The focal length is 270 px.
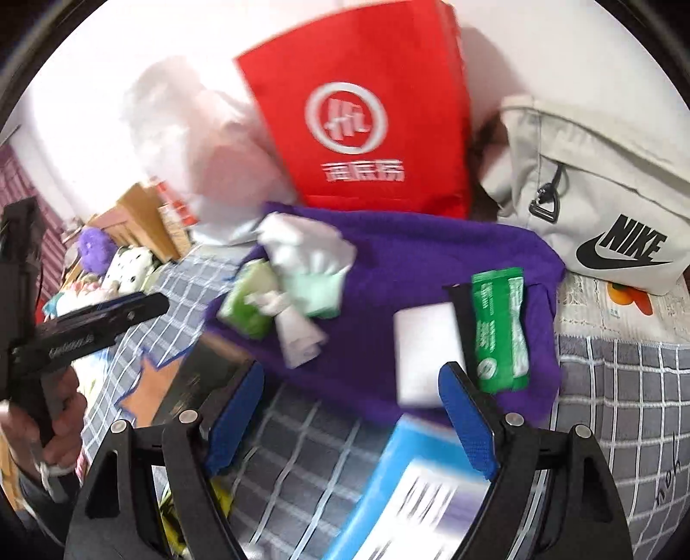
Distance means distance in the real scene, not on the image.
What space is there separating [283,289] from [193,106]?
265 millimetres

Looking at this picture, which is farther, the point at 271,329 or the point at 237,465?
the point at 271,329

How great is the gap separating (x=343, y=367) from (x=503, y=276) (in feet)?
0.589

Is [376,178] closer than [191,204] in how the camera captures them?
Yes

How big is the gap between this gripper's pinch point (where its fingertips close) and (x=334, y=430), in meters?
0.115

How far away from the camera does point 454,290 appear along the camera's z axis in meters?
0.256

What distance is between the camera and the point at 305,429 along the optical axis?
0.704 ft

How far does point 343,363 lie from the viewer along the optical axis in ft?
0.794

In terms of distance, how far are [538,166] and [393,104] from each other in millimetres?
153

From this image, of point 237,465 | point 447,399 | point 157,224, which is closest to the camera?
point 447,399

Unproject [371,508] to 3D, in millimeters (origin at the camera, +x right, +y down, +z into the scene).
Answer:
(12, 128, 119)

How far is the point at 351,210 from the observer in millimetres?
336

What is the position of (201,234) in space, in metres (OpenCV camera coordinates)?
(-0.255, -0.099, 0.395)

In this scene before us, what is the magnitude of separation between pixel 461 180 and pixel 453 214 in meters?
0.045

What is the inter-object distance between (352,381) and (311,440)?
67mm

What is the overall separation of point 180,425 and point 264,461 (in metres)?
0.183

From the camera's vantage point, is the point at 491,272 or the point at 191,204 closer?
the point at 491,272

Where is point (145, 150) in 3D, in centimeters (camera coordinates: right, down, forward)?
(-28.4, -19.7, 24.4)

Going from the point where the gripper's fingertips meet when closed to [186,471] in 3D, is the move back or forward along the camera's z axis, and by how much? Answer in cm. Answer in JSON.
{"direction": "back", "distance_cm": 8.3}

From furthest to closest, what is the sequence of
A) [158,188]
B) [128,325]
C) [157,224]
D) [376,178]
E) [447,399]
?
[157,224], [158,188], [376,178], [128,325], [447,399]

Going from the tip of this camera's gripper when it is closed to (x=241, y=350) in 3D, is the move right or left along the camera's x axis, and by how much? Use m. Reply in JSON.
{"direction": "left", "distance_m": 0.095}

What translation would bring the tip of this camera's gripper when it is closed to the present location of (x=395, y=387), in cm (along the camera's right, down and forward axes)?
(3.7, 4.5, 8.6)

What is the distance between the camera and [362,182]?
291 mm

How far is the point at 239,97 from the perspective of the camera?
340 mm

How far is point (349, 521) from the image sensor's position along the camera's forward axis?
0.385ft

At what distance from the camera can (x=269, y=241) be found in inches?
11.14

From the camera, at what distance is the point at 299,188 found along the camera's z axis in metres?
0.348
